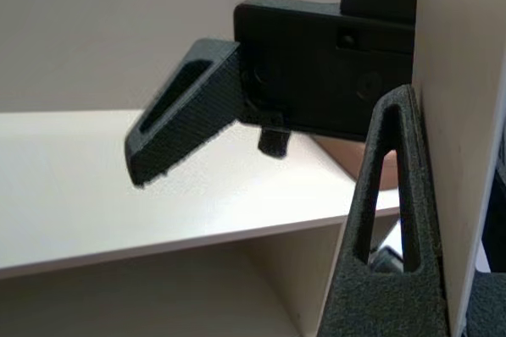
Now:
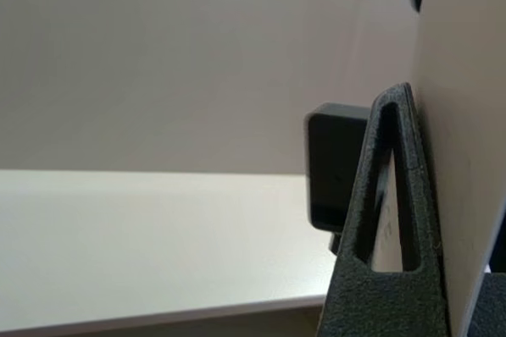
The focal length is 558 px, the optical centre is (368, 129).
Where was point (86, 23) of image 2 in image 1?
out of view
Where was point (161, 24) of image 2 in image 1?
out of view
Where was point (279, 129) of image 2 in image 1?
hidden
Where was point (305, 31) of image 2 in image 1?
out of view
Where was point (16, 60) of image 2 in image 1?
out of view
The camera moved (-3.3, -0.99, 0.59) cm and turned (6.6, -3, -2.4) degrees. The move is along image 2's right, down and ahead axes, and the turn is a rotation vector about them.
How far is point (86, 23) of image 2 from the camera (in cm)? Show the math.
In image 1: out of view, so can't triangulate
Depth ≈ 92.6 cm
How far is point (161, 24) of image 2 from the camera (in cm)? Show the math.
In image 1: out of view, so can't triangulate
Depth ≈ 98.6 cm
